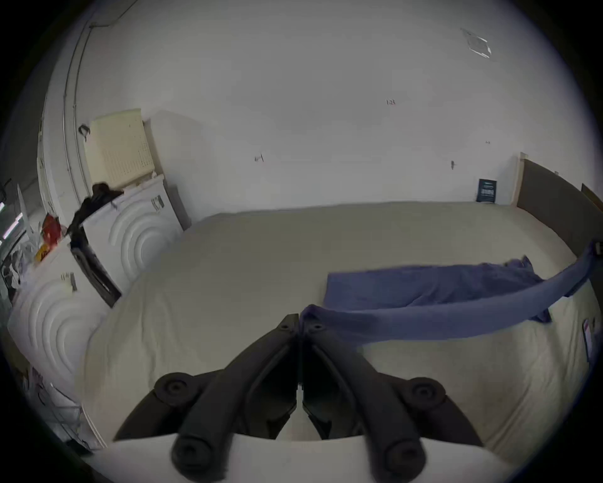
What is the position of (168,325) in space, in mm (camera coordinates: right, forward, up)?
(-342, 341, -213)

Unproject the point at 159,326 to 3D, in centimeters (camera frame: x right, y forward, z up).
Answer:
(-37.7, 33.7, -22.2)

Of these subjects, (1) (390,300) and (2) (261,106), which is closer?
(1) (390,300)

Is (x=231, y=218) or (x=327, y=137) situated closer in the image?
(x=327, y=137)

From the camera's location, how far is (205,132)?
2.414 ft

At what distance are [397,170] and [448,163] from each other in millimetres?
300

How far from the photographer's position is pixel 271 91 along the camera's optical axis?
0.60m

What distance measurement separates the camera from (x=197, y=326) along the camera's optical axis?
340 millimetres

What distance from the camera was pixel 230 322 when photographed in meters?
0.35

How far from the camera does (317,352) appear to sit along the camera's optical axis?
7.4 cm

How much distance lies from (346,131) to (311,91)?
239 millimetres

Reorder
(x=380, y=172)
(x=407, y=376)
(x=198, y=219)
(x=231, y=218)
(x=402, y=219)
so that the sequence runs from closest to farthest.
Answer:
(x=407, y=376)
(x=402, y=219)
(x=380, y=172)
(x=231, y=218)
(x=198, y=219)

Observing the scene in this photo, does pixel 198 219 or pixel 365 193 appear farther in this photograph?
pixel 198 219

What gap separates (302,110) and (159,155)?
0.94 metres

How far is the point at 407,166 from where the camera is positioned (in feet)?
2.28

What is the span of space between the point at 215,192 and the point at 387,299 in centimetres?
98.8

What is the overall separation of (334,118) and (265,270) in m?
0.68

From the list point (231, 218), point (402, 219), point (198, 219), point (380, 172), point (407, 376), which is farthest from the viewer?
point (198, 219)

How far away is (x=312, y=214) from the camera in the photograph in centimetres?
75.6

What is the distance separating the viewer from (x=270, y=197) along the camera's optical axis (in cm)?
89.9

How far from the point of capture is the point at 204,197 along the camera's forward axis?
956mm

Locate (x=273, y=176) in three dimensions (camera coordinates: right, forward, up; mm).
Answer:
(-140, 835, 325)

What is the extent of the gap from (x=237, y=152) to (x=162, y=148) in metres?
0.57
